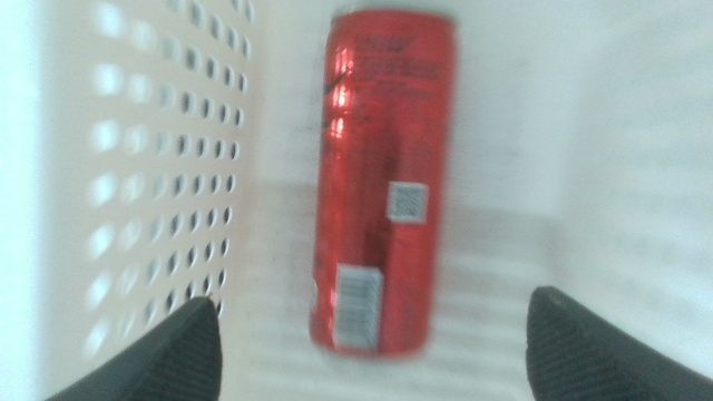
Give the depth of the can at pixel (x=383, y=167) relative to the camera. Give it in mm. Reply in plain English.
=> From where the picture was taken, the can at pixel (x=383, y=167) is about 198 mm away.
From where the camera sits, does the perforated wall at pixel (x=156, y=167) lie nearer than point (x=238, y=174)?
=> Yep
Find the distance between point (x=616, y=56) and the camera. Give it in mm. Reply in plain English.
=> The z-distance from the camera to point (x=616, y=56) is 236 mm.
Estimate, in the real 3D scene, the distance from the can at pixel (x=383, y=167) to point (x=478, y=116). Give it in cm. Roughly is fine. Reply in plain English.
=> The distance separating the can at pixel (x=383, y=167) and point (x=478, y=116) is roughly 7 cm.
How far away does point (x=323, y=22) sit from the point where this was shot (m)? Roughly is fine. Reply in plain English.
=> Along the camera's viewing axis, point (x=323, y=22) is 0.25 m out.
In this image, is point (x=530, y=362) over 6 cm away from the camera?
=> Yep
